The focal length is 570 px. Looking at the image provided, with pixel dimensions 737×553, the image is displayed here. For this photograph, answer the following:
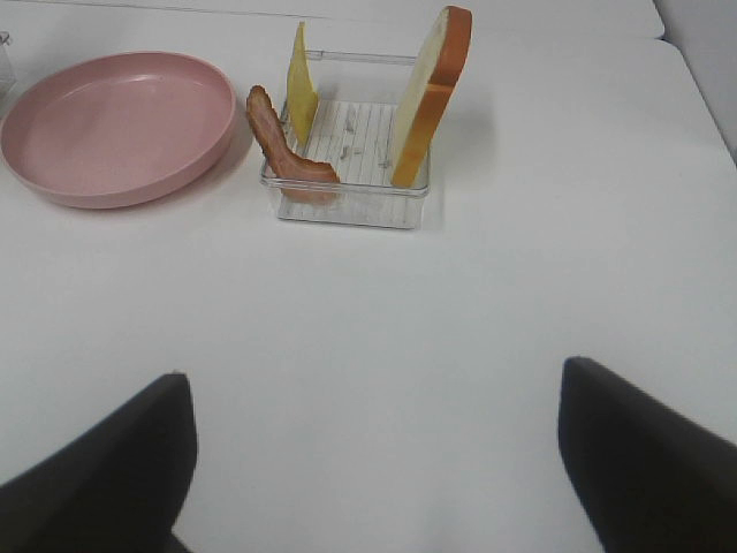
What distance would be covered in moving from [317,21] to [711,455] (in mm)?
695

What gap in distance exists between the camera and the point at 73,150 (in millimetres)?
532

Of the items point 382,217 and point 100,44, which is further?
point 100,44

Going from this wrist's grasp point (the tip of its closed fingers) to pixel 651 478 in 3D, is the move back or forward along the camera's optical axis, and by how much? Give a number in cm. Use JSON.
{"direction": "back", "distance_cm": 3.3}

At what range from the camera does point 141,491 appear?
9.4 cm

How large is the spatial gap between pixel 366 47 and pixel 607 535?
62.6cm

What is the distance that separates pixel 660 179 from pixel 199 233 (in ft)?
1.334

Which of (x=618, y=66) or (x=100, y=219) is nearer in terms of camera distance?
(x=100, y=219)

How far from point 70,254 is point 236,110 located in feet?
0.712

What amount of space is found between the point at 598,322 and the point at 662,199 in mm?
154

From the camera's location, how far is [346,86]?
0.587 metres

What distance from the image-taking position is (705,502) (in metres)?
0.074

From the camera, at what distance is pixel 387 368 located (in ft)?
1.299

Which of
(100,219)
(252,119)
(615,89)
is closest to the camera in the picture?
(252,119)

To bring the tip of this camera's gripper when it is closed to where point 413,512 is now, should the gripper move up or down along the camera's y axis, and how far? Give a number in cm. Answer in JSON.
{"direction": "down", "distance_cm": 11.8}

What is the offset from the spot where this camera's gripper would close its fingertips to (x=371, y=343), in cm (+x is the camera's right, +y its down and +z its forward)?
(0.2, 3.2, 28.8)

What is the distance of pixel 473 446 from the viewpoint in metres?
0.361

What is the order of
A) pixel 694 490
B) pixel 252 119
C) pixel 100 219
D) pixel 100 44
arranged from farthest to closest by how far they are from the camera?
pixel 100 44, pixel 100 219, pixel 252 119, pixel 694 490

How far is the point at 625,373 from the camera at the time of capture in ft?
1.297

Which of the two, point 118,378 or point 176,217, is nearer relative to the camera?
point 118,378

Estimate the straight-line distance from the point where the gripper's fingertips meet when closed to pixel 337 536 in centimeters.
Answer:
24.4

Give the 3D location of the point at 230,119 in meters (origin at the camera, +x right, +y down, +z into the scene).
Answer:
(-0.125, -0.123, 0.525)

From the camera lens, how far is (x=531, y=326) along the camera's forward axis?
1.374 feet

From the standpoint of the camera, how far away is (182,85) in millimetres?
590

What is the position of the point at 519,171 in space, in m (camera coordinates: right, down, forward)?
(0.139, -0.077, 0.527)

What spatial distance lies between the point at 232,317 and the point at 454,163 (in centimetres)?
24.9

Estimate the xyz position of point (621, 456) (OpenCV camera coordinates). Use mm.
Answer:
(42, 33, 96)
